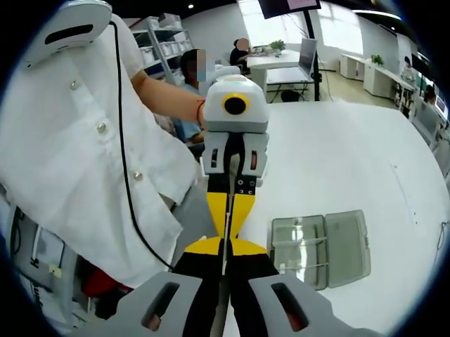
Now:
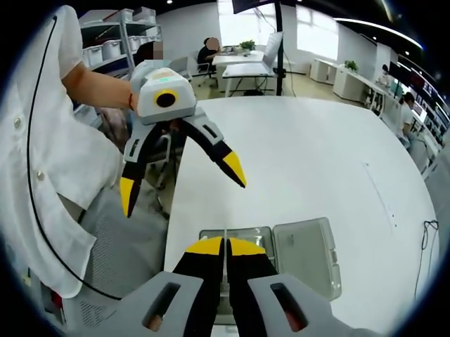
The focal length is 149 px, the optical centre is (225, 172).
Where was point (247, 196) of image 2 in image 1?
[303, 193]
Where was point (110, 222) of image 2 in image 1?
[195, 215]
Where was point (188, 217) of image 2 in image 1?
[256, 211]
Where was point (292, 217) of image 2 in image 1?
[336, 209]
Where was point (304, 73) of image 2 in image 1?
[334, 70]
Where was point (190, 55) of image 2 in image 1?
[223, 57]
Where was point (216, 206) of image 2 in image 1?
[279, 200]
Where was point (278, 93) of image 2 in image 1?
[316, 97]
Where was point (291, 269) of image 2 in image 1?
[336, 249]
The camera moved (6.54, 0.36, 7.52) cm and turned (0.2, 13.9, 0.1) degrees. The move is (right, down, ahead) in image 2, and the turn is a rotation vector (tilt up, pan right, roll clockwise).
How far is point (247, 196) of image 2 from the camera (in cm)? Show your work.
In image 1: (303, 193)
Lens distortion: too large to triangulate
Estimated depth ≈ 31.0 cm
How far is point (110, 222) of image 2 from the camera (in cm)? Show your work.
In image 1: (195, 215)
Lens distortion: too large to triangulate
Estimated depth ≈ 17.6 cm
